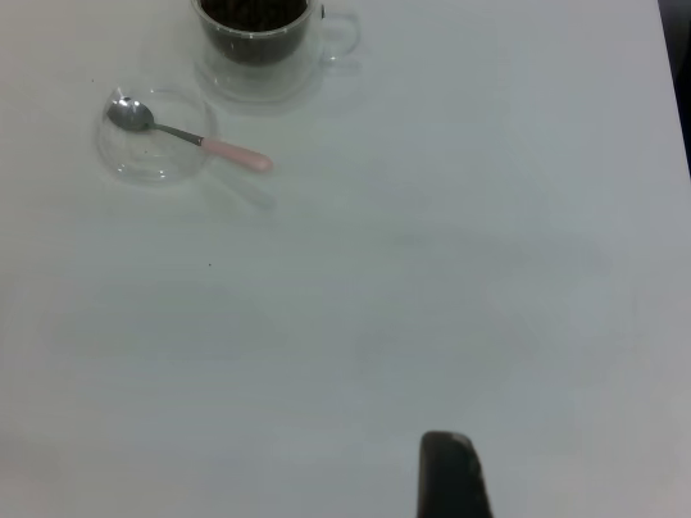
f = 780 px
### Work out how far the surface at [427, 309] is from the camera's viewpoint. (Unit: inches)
20.3 in

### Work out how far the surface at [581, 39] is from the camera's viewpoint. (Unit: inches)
25.6 in

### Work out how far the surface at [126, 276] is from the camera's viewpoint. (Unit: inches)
20.0 in

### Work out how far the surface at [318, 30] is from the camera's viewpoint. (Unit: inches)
24.8 in

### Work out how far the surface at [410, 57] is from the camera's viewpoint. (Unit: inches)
24.6 in

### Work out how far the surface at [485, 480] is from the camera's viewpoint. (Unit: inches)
18.3 in

